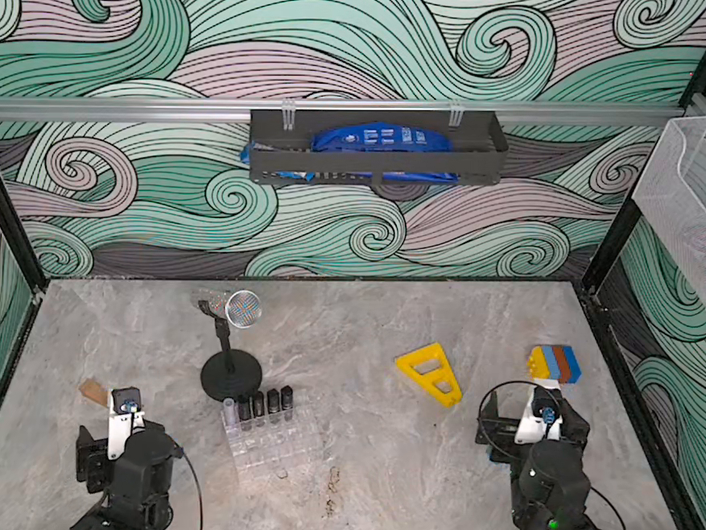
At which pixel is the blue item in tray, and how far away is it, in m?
(366, 138), 0.945 m
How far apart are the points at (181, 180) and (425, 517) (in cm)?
73.4
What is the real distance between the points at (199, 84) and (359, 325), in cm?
53.0
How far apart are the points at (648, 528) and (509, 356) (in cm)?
36.0
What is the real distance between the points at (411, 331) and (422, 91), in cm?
44.0
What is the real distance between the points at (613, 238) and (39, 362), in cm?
114.7
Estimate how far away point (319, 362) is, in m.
1.108
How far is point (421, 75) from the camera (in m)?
0.946
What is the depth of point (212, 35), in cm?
89.9
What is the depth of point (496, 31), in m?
0.893
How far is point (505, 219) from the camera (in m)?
1.175
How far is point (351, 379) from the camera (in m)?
1.074
